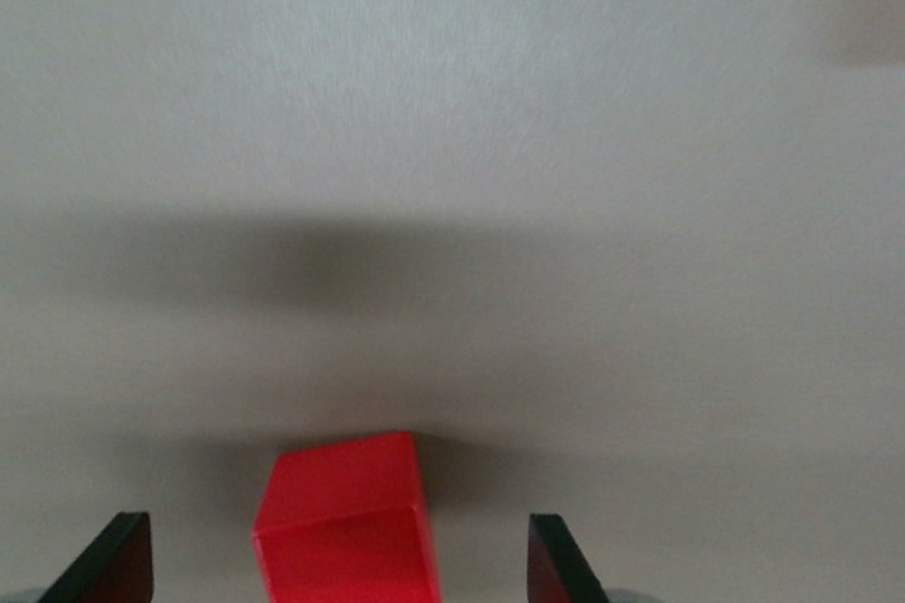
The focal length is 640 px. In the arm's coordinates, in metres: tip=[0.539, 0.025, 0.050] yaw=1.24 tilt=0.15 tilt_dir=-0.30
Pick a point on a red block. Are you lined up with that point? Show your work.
Red block: at (341, 536)
Going straight down, the gripper lands at: (351, 420)
Gap right in the image ≈ -0.002 m
Gap up in the image ≈ -0.012 m
Image right, in the arm's axes = (cos(yaw), sin(yaw)) = (cos(1.24), sin(1.24)) = (0.325, 0.946)
Image up, in the arm's axes = (-sin(yaw), cos(yaw)) = (-0.946, 0.325)
Move = gap right × image right + gap up × image up = -0.002 × (0.325, 0.946) + (-0.012) × (-0.946, 0.325) = (0.011, -0.006) m
New position = tip + move = (0.539, 0.025) + (0.011, -0.006) = (0.550, 0.019) m
Length of the move = √(0.011² + (-0.006)²) = 0.013 m
Lined up (within 0.02 m)? 0.013 < 0.02, so yes
